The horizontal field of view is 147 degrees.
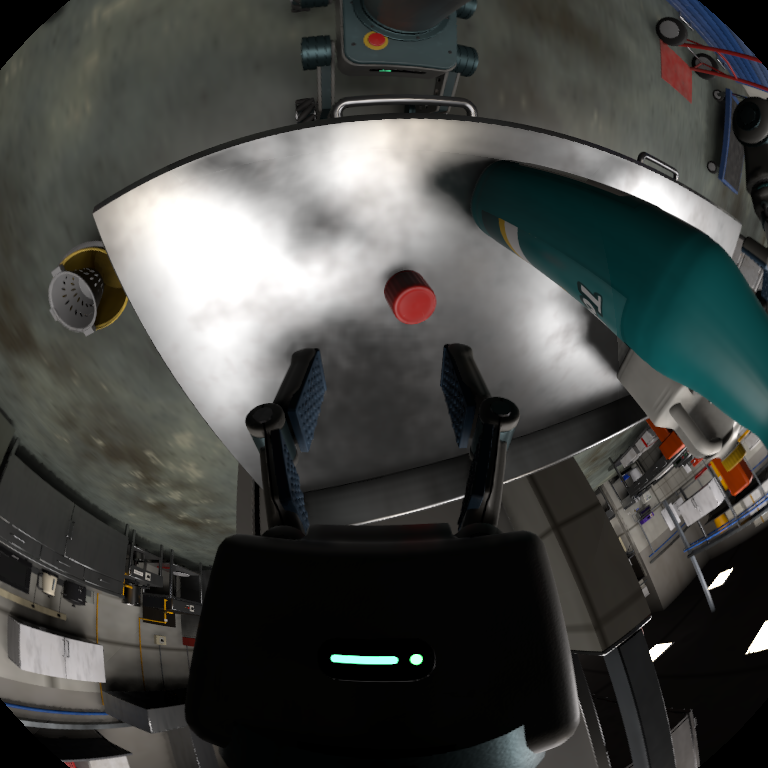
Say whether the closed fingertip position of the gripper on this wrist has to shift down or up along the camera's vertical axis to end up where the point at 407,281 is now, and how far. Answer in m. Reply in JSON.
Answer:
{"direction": "up", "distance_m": 0.074}

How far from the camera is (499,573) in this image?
0.146ft

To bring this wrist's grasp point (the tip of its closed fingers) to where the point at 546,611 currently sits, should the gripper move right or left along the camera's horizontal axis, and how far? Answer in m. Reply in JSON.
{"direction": "right", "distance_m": 0.030}

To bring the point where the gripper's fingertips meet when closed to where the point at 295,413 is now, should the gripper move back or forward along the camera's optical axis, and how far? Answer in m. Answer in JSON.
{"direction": "back", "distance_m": 0.031}

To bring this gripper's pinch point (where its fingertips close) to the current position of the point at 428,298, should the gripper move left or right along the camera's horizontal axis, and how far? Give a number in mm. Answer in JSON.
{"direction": "right", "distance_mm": 34}

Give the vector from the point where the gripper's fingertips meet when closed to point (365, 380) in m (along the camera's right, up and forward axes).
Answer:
(-0.018, 0.002, 0.161)

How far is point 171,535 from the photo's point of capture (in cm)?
242.1

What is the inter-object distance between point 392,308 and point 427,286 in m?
0.03

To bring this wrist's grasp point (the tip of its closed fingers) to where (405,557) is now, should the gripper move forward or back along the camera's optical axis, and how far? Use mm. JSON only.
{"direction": "back", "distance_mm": 87}

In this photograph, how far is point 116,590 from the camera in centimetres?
152.5

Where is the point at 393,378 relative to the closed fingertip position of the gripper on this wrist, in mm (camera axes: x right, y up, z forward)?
(10, 4, 168)

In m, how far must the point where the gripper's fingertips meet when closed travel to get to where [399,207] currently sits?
0.13

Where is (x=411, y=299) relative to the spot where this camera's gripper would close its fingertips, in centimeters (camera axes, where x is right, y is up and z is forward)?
(2.1, 6.0, 7.6)

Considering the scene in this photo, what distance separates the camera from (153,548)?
105.84 inches

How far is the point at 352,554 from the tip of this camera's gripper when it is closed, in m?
0.09

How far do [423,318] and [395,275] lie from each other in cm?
4.0

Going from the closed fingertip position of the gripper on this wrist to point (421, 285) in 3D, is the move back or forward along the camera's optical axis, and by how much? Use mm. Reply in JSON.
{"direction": "forward", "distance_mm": 70}

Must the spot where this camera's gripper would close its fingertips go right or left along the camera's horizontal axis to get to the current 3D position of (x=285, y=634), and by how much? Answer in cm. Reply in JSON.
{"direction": "left", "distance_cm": 1.6}

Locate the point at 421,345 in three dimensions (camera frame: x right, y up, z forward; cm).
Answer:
(3.6, 3.7, 28.2)
